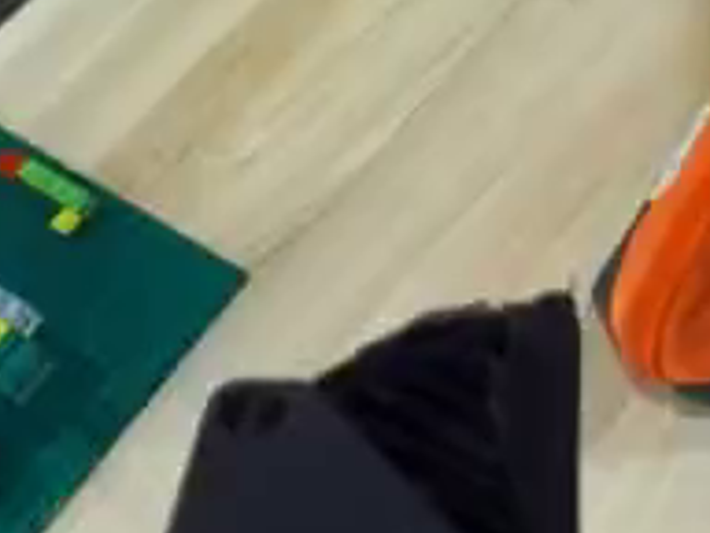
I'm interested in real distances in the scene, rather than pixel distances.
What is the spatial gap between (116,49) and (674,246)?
0.282m

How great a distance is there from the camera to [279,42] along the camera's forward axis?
1.775ft

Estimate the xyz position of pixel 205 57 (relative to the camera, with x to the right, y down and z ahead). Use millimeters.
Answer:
(-57, -83, 549)

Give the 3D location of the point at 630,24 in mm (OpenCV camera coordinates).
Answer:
(104, -91, 495)

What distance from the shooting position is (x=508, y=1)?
0.518 metres

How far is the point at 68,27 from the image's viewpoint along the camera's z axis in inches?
22.76

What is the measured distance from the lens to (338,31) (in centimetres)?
53.6

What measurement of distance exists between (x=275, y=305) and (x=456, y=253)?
0.216ft

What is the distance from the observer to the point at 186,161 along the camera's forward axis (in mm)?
526

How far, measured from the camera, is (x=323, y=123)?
20.30 inches

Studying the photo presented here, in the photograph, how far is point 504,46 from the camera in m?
0.508

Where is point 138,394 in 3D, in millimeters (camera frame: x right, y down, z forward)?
(-71, 43, 480)

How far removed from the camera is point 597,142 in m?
0.476

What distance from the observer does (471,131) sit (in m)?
0.494
